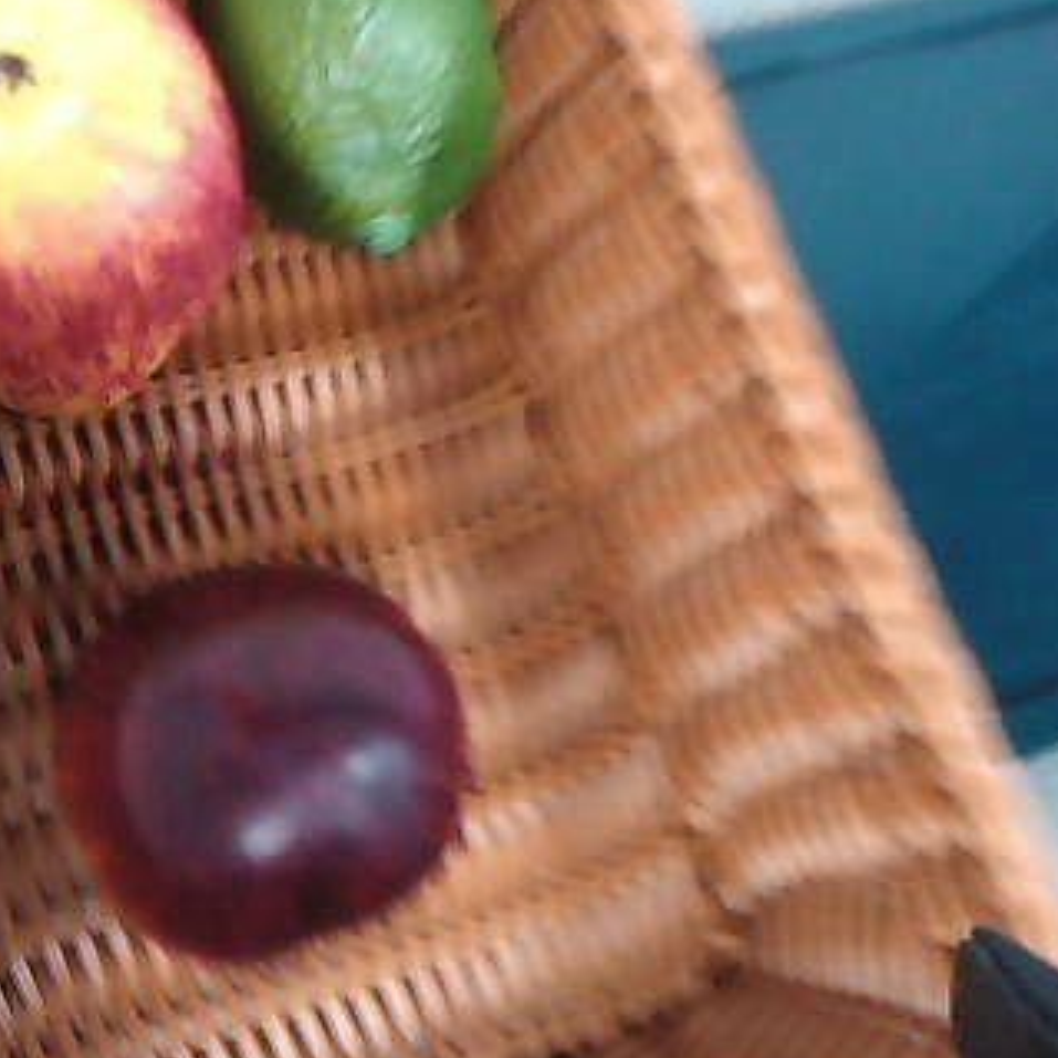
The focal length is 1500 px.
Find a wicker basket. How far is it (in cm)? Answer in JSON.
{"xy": [744, 817], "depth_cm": 26.4}
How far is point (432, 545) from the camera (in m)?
0.282
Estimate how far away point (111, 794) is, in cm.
21.4
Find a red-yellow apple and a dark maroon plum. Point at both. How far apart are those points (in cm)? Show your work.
Red-yellow apple: pixel (14, 157), depth ≈ 21.4 cm
Dark maroon plum: pixel (260, 757), depth ≈ 20.8 cm
Gap across the image ≈ 9.2 cm
Depth gap = 21.4 - 20.8 = 0.6 cm
Distance = √(gap across the image² + depth gap²) = √(9.2² + 0.6²) = 9.2 cm
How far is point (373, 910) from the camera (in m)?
0.214
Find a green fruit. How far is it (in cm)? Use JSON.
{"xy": [353, 21], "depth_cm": 24.5}
